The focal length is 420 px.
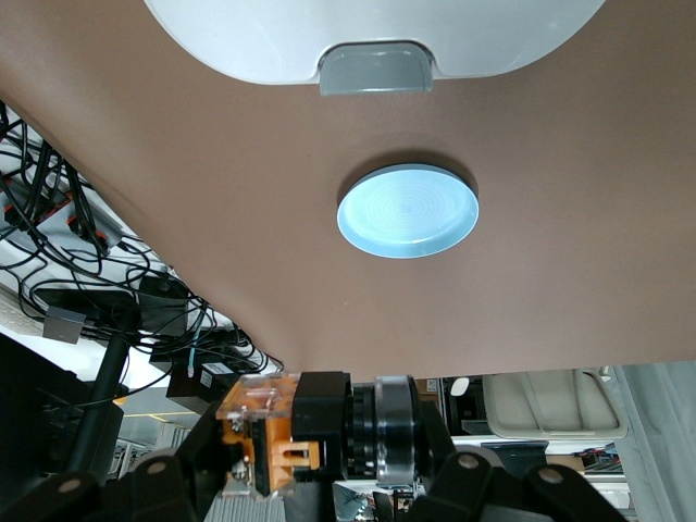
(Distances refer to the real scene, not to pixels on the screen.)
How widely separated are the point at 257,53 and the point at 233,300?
63.0 centimetres

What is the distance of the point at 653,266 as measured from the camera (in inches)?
26.88

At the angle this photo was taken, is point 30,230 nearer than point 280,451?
No

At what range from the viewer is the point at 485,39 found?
0.22 m

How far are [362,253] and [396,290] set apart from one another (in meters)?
0.14

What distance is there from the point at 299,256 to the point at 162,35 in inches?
14.44

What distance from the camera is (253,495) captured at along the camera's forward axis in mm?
127

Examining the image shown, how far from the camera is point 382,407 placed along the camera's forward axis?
0.432 feet

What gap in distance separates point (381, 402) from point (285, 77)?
0.635 ft

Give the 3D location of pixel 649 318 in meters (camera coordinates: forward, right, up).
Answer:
(0.841, 0.604, -0.112)

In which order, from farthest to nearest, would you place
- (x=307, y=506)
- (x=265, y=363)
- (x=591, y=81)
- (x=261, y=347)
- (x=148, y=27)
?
(x=265, y=363), (x=261, y=347), (x=591, y=81), (x=148, y=27), (x=307, y=506)

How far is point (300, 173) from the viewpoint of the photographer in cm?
52.1

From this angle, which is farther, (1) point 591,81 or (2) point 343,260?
(2) point 343,260

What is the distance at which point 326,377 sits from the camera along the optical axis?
0.14 metres

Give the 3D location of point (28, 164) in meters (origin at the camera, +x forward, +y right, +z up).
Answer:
(0.517, -0.399, 0.122)

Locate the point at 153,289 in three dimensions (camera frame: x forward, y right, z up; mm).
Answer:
(769, -360, -50)

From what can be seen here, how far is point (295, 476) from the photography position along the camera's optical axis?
129 millimetres

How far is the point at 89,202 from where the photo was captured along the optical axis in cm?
57.3

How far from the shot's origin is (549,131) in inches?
18.07

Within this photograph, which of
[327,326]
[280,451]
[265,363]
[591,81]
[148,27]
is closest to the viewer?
[280,451]

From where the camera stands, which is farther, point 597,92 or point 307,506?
point 597,92

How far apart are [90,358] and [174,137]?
81.7cm

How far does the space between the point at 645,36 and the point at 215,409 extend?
0.46 metres
